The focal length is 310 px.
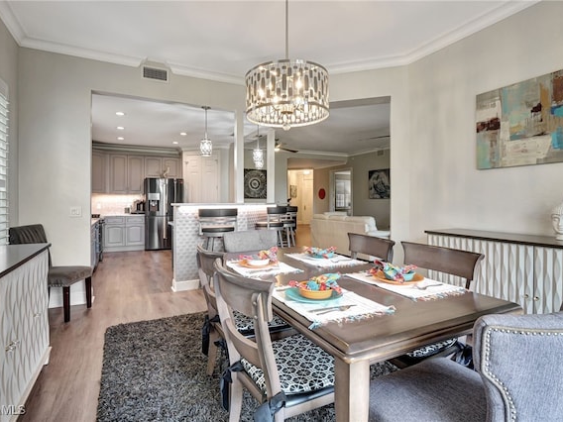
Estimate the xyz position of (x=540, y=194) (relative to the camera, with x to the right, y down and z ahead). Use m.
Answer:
(2.18, -0.14, 2.63)

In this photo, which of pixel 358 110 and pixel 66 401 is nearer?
pixel 66 401

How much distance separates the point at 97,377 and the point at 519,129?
12.7 ft

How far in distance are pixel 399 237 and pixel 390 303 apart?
2874mm

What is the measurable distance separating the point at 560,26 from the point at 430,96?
1.22m

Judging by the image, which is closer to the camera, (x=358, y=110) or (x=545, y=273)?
(x=545, y=273)

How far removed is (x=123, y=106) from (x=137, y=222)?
3.37m

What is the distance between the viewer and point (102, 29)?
3048mm

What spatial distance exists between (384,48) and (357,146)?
549 cm

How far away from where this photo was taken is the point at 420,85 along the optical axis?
372cm

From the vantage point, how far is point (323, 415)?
1673mm

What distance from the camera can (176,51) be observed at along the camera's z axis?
3558 millimetres

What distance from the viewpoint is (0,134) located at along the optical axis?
2.63 meters

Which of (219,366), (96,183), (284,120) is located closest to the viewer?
(219,366)

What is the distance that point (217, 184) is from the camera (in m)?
8.65

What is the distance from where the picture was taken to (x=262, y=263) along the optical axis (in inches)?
76.4

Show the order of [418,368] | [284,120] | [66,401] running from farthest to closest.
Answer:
[284,120], [66,401], [418,368]

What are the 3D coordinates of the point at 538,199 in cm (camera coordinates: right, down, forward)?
(218, -10, 265)

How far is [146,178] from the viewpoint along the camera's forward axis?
7.42 m

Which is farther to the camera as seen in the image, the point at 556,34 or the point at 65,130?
the point at 65,130

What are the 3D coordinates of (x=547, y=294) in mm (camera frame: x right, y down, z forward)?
(1890, 595, 2222)

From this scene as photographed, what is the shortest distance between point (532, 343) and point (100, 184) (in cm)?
858

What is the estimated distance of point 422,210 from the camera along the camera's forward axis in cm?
374
